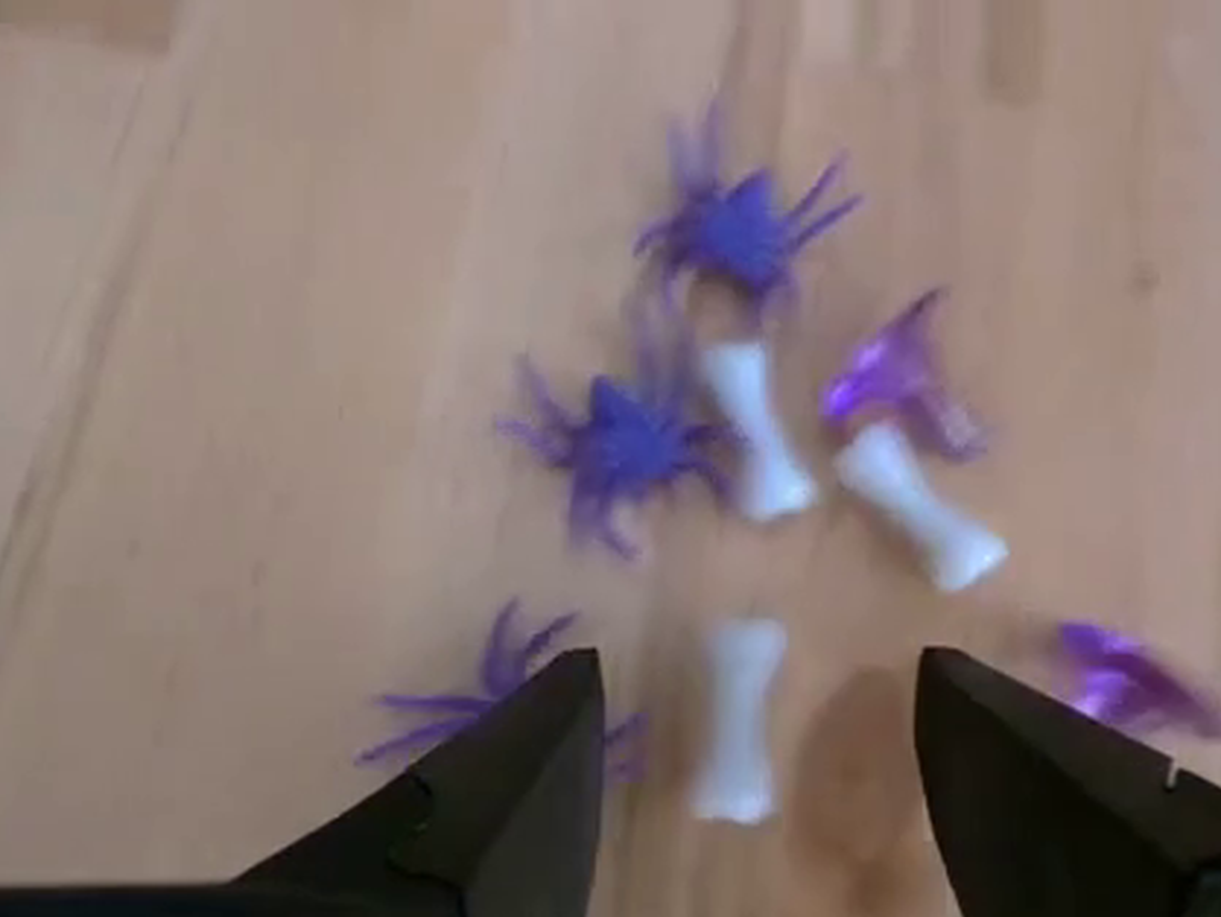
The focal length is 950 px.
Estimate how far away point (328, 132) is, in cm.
13.9
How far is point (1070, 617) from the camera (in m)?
0.127
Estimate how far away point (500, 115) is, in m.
0.141
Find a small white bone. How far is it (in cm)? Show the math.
Position in the image: (877, 465)
Opposite edges: (857, 439), (980, 576)
Span in pixels = √((980 − 857)² + (576 − 439)²) = 184 px
Real span ≈ 2.5 cm
Distance = focal length × real span ÷ span in pixels = 950 × 2.5 ÷ 184 = 12.9 cm
